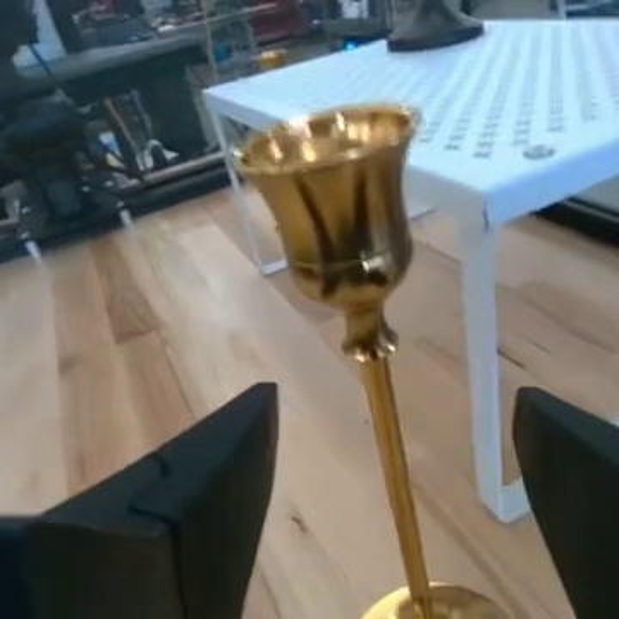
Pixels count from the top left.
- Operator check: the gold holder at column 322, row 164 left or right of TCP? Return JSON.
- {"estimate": "left"}
